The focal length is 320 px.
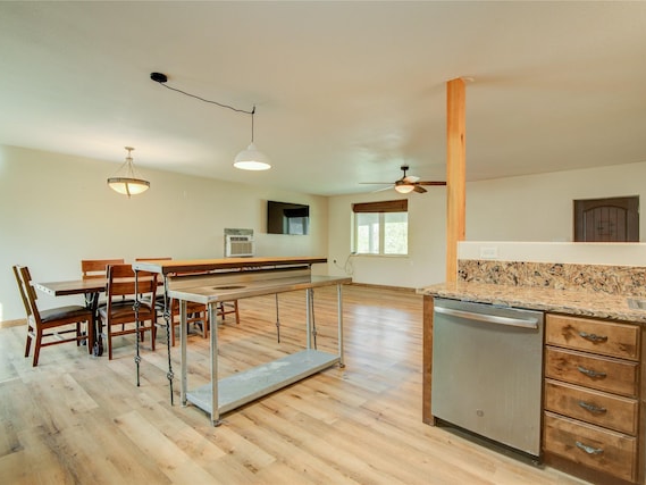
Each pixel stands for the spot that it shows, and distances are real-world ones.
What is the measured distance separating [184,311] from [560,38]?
3.09m

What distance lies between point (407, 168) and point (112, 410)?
507cm

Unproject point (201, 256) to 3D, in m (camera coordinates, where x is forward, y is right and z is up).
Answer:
(6.67, -2.50, -0.28)

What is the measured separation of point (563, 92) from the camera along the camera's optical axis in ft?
8.94

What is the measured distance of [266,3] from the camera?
1.73 meters

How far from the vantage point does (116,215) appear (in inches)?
214

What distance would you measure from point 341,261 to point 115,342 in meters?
6.00

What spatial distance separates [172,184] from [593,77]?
619 cm

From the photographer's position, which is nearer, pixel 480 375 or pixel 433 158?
pixel 480 375

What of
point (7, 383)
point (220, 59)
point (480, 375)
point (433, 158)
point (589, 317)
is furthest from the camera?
point (433, 158)

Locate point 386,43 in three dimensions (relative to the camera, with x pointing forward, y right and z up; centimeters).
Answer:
(207, 42, 129)

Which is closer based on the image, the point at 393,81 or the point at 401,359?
the point at 393,81

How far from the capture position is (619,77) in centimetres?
247

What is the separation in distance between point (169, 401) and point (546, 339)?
2553 mm

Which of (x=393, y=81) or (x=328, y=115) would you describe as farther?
(x=328, y=115)

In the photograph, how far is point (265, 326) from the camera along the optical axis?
4508mm

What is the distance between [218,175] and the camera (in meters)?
6.40

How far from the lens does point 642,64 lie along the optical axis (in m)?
2.27

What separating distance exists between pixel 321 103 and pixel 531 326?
2468 millimetres

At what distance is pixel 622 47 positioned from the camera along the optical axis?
206 cm

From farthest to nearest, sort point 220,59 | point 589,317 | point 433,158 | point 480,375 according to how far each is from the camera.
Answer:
1. point 433,158
2. point 220,59
3. point 480,375
4. point 589,317

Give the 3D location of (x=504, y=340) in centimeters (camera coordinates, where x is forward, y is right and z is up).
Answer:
(173, 100, -54)

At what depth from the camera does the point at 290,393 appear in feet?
8.45
